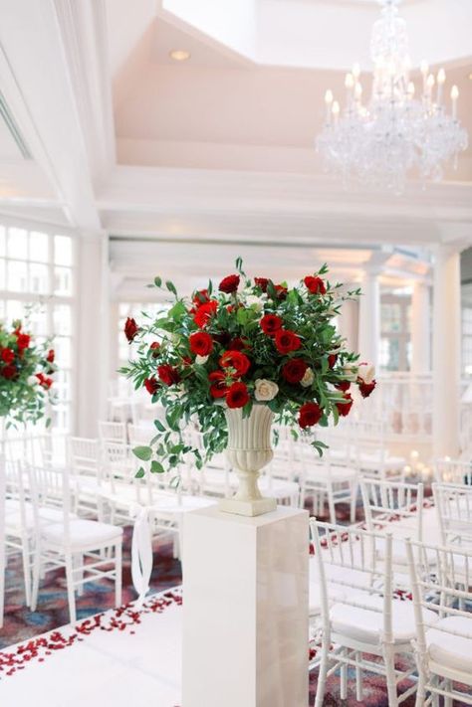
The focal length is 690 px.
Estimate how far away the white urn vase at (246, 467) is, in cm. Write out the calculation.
Edge pixels: (253, 405), (257, 516)
Actual span ≈ 38.5 cm
Span in pixels = √((257 − 253)² + (516 − 405)²) = 111 px
Depth = focal length × actual span ÷ span in pixels = 690 × 38.5 ÷ 111 = 239.3 cm
